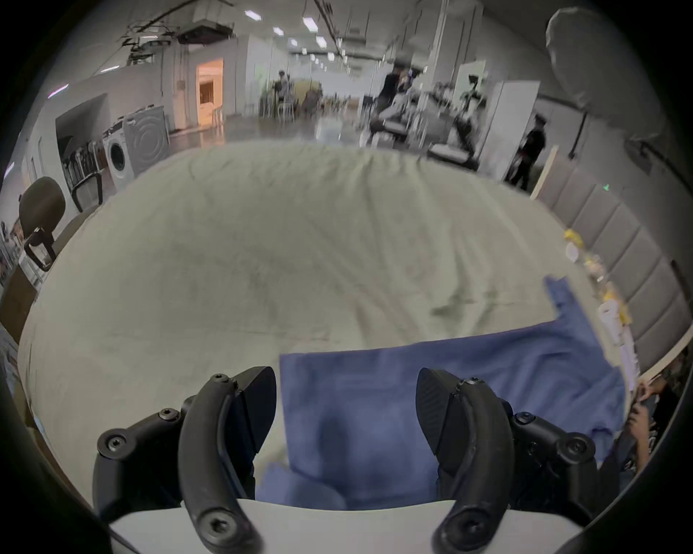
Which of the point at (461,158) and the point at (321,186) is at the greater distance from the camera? the point at (461,158)
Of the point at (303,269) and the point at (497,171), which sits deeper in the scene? the point at (497,171)
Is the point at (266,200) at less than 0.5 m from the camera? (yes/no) yes
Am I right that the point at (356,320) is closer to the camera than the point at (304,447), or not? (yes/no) no
